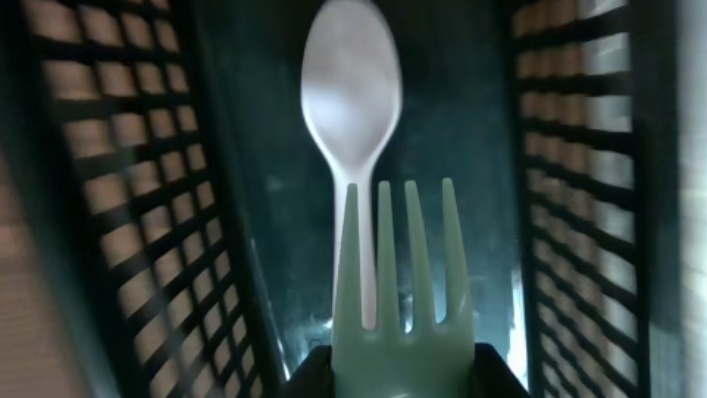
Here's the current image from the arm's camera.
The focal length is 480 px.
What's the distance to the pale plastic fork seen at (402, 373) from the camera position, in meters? 0.085 meters
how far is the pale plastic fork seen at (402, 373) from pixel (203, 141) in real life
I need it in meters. 0.104 meters
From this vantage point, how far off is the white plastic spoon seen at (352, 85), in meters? 0.158 meters
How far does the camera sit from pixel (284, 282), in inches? 7.0 inches
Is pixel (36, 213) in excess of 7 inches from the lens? no
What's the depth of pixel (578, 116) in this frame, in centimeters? 11.7 centimeters
